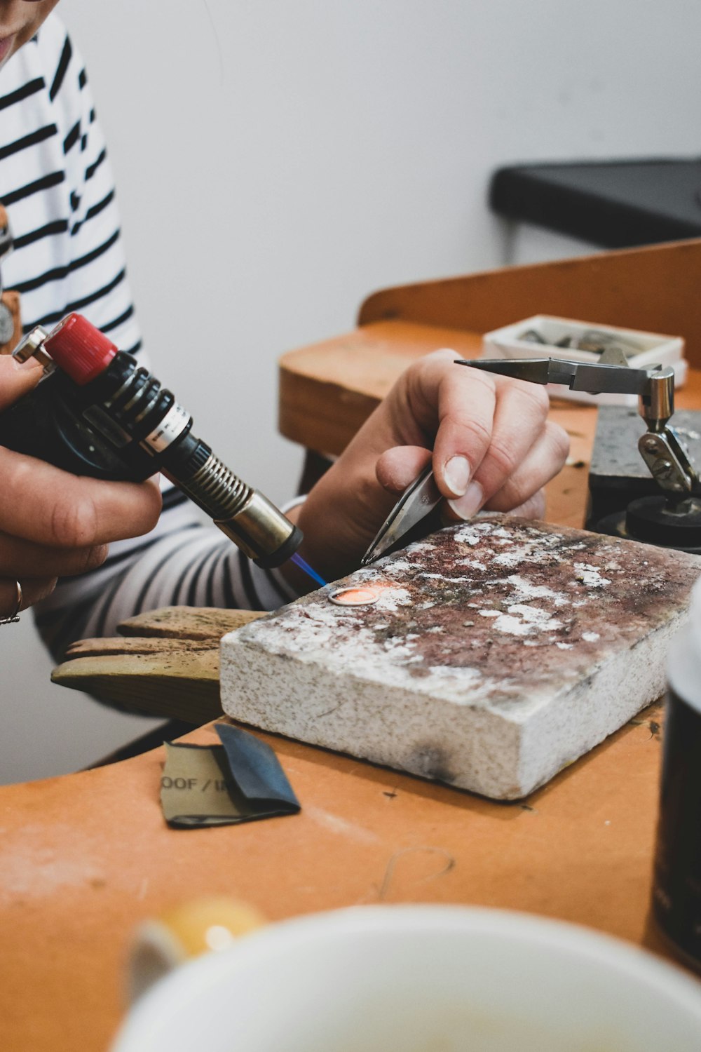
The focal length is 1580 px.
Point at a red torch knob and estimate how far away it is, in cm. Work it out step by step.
Position in the image: (80, 348)
Opposite edges: (56, 326), (103, 370)
Size in the image = √((103 - 56)² + (370 - 326)²) = 64 px
Actual size ≈ 2.3 cm
Distance from the camera = focal length · actual size / size in the image = 1580 · 2.3 / 64 = 56.8 cm
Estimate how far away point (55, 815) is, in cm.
50.2
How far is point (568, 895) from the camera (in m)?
0.461
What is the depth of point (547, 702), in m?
0.492
